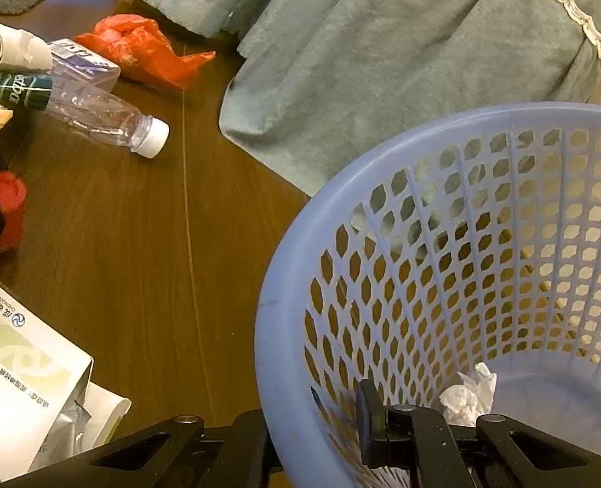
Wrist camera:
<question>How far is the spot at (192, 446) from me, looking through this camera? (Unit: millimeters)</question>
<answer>Approx. 71mm</answer>
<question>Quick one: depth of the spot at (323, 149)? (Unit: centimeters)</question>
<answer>Approx. 47.2cm</answer>
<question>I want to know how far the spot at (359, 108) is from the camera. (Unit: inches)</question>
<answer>Approx. 17.3in</answer>
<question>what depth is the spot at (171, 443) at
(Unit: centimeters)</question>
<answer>Approx. 6.9cm</answer>
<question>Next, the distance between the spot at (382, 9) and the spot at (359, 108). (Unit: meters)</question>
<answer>Approx. 0.120m</answer>
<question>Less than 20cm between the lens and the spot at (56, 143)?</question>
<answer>No</answer>
